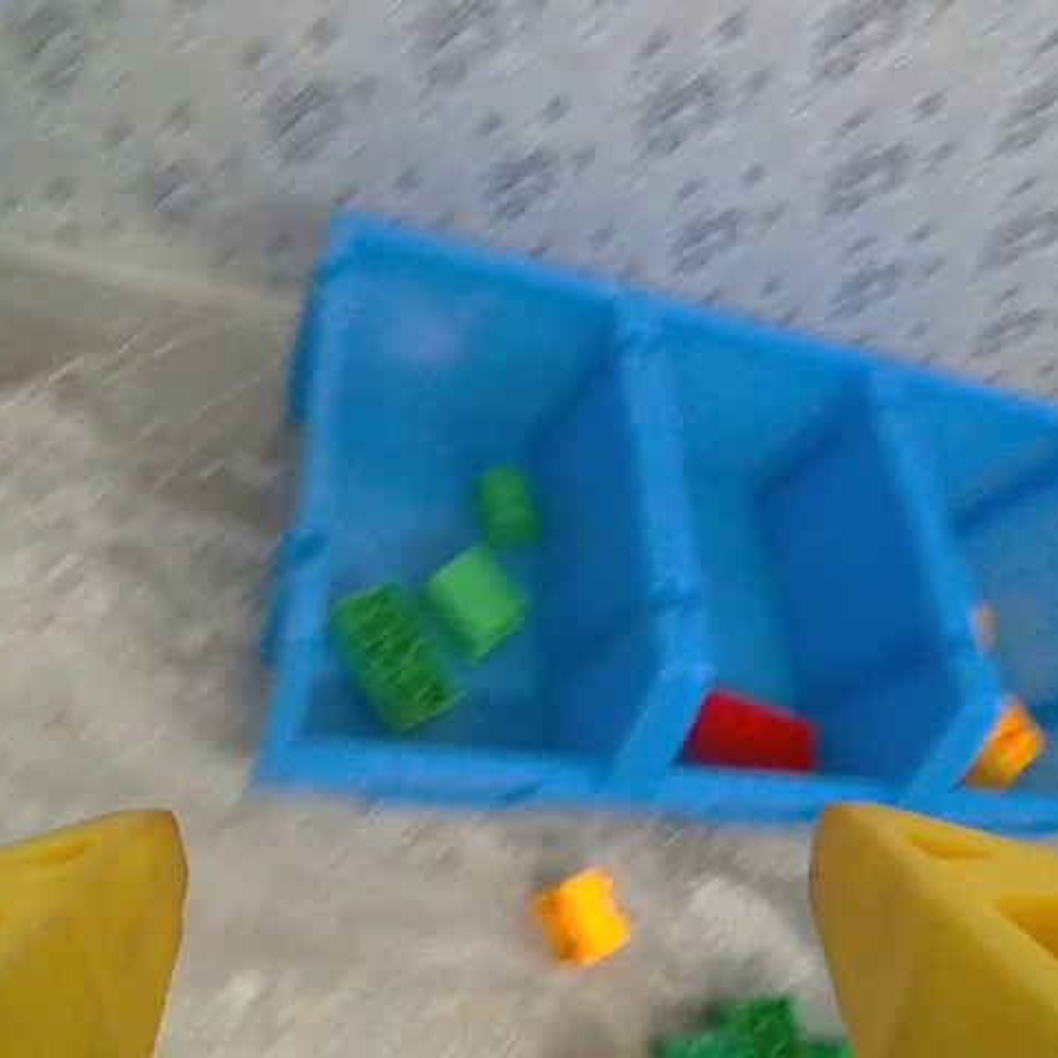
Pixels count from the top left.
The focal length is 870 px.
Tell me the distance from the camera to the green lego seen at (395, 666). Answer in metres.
0.387
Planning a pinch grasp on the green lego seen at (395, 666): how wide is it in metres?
0.034
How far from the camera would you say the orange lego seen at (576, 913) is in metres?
0.356
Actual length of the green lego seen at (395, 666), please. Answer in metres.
0.064
